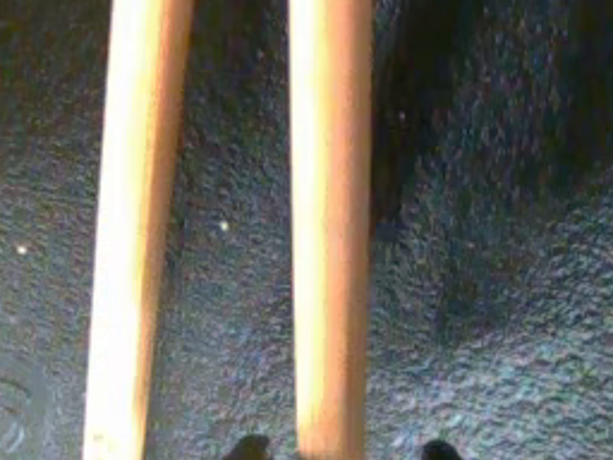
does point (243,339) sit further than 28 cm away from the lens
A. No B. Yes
A
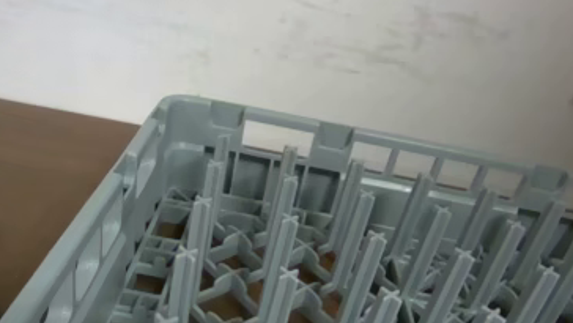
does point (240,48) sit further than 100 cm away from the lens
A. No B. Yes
A
